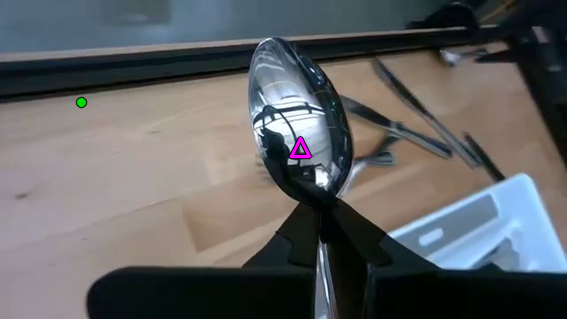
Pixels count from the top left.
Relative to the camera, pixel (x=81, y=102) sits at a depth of 0.22 m.
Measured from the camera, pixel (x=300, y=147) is 0.09 m away.
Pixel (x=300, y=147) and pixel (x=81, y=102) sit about 0.21 m from each other.
